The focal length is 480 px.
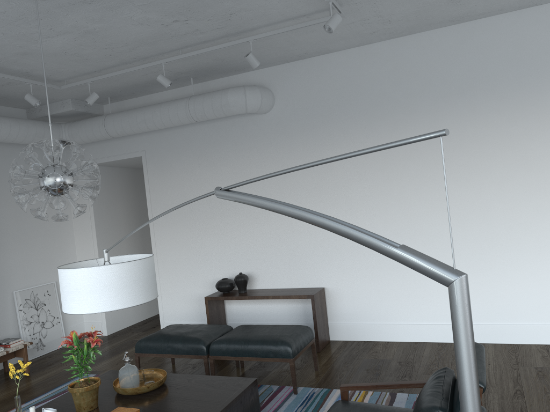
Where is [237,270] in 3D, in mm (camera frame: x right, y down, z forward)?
(-462, 794, 5890)

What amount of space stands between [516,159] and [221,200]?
10.9 ft

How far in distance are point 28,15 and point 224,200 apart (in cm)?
298

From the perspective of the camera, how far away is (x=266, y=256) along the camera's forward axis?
573cm

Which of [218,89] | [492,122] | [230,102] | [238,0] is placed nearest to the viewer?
[238,0]

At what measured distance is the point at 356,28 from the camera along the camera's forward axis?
15.0 ft

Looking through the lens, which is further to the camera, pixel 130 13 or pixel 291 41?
pixel 291 41

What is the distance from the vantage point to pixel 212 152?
19.5 ft

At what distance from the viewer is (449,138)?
4850 mm

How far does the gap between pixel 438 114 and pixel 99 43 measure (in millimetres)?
3342

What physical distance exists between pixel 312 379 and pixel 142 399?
1.68 meters

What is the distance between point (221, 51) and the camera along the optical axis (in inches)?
190

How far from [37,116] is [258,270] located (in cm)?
357

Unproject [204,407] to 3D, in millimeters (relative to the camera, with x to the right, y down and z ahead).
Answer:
(-448, 1281, 3018)

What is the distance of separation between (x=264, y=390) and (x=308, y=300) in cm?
154

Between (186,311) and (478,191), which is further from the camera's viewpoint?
(186,311)

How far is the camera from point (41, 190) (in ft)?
9.59

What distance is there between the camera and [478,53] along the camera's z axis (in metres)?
4.70

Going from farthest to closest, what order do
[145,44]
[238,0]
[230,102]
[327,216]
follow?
1. [230,102]
2. [145,44]
3. [238,0]
4. [327,216]

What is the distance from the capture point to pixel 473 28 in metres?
4.71

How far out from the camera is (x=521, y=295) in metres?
4.67

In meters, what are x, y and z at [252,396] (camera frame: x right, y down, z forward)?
(-0.16, 1.34, 3.34)
